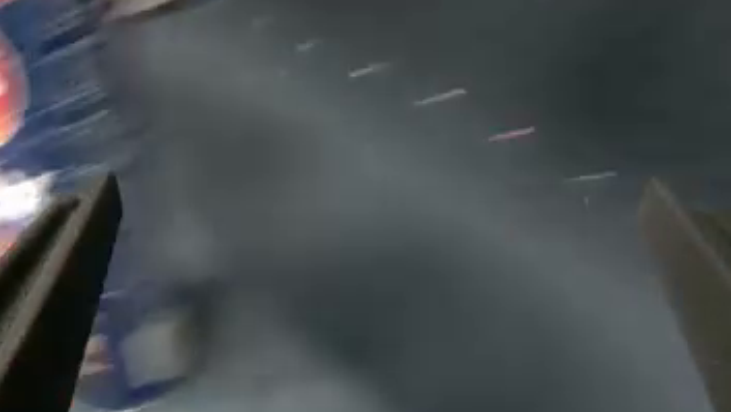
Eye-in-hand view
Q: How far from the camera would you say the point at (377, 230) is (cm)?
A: approximately 38.2 cm
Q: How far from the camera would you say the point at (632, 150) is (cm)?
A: approximately 33.2 cm
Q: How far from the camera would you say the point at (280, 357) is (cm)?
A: approximately 31.7 cm
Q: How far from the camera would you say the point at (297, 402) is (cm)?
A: approximately 30.0 cm
